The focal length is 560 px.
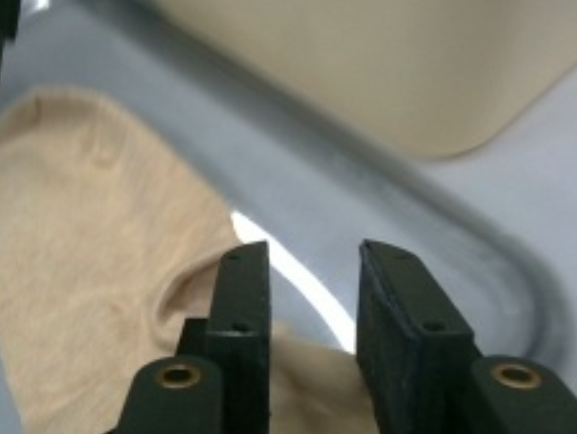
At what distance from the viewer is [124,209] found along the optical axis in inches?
7.26

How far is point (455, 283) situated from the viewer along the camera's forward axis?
0.16 meters

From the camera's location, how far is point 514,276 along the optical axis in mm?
157

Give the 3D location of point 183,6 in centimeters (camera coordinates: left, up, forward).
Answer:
(4.6, 9.2, 24.8)

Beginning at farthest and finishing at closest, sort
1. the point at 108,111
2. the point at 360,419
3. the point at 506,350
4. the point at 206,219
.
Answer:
the point at 108,111
the point at 206,219
the point at 506,350
the point at 360,419

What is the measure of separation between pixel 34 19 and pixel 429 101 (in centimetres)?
22.8

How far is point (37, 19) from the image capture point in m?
0.29

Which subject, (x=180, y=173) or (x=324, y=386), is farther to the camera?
(x=180, y=173)

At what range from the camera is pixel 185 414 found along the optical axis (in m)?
0.06

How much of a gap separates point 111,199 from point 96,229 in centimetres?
1.2

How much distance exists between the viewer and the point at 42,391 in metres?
0.15

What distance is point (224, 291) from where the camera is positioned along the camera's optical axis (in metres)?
0.09

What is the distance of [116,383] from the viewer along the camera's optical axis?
0.472 feet

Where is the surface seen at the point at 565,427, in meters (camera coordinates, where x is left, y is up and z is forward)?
(-0.030, -0.023, 0.060)

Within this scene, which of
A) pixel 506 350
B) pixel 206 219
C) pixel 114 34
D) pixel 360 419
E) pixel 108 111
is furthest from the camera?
pixel 114 34

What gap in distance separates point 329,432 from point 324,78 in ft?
0.40

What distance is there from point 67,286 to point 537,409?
0.482 ft

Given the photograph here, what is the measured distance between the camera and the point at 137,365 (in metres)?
0.15

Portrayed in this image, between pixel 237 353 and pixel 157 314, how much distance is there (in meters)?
0.09

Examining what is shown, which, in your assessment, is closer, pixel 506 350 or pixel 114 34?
pixel 506 350

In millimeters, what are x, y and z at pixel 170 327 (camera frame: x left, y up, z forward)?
(33, -30, 151)

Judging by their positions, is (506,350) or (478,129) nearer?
(506,350)

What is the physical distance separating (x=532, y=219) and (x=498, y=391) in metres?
0.12
